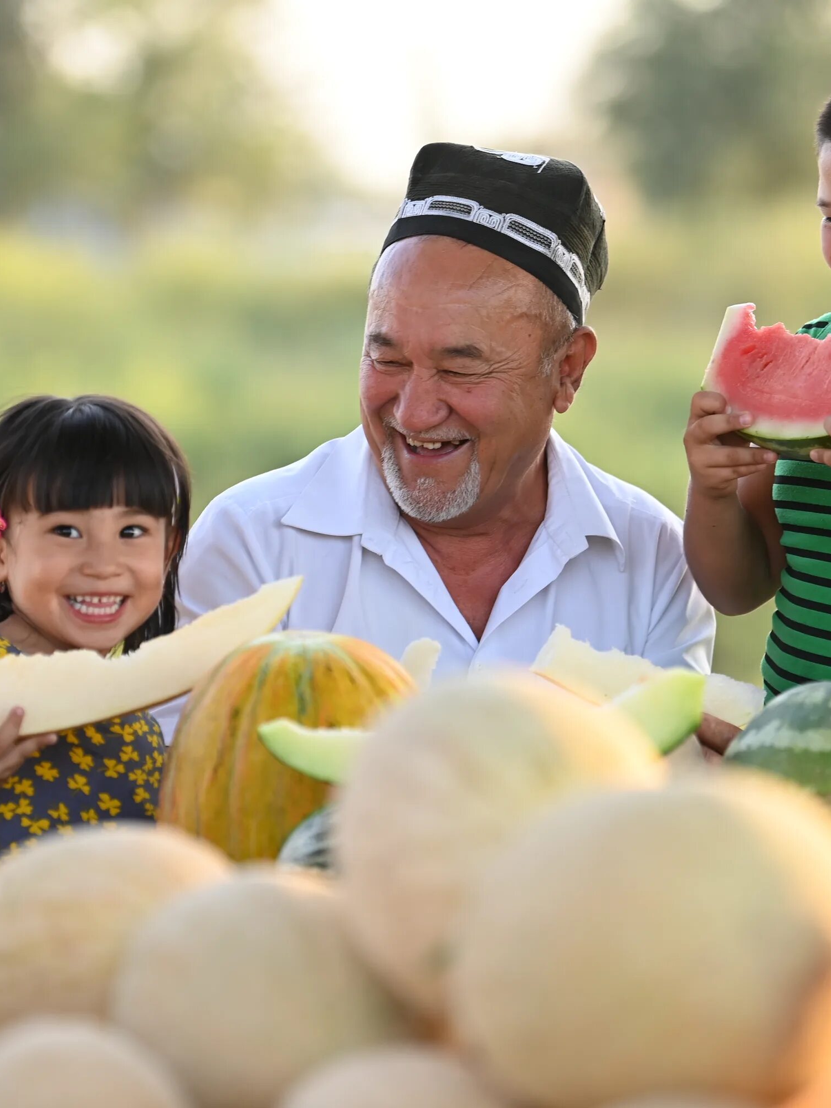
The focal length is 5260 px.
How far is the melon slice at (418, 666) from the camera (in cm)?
372.1
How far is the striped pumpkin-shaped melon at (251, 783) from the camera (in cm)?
355.1
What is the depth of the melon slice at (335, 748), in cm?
339.9
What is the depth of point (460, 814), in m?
2.288
